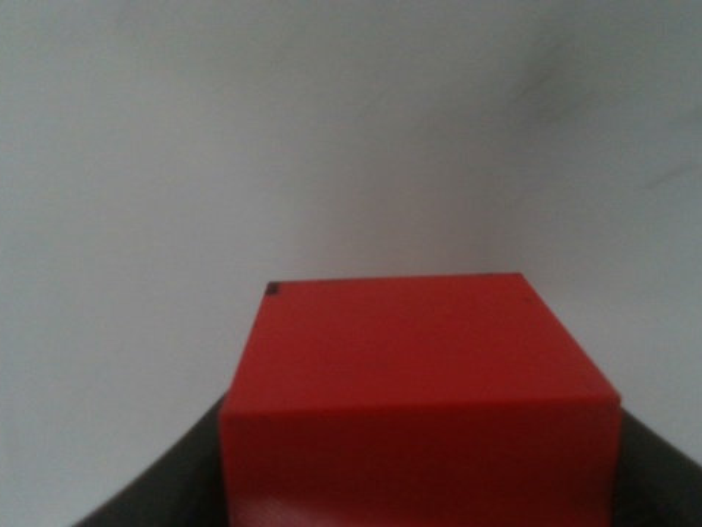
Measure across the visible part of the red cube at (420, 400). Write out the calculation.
Physical size ≈ 5.6 cm
Endpoints: (224, 400), (619, 400)
Apparent size = 619 - 224 = 395 px
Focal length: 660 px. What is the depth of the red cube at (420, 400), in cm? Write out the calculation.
Depth = focal length * physical size / apparent size = 660 * 5.6 / 395 = 9.4 cm
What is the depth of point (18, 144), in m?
0.154
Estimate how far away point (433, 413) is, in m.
0.094
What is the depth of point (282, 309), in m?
0.129
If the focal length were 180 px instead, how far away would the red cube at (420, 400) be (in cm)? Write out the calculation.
Depth = focal length * physical size / apparent size = 180 * 5.6 / 395 = 2.6 cm
